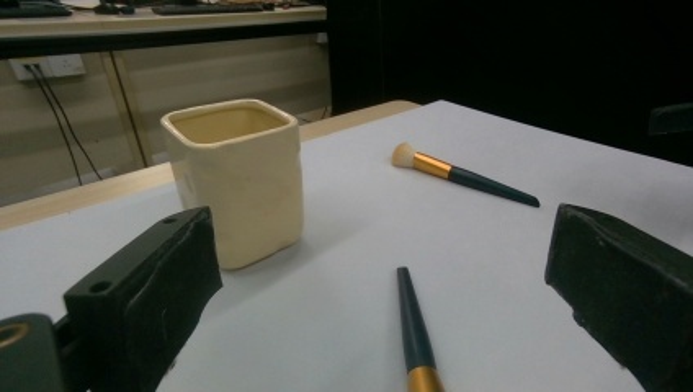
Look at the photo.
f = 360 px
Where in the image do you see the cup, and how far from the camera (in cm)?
(241, 185), 24 cm
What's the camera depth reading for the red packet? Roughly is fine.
no red packet in this image
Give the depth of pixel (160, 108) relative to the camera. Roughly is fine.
138 cm
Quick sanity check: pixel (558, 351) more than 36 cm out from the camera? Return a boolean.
false
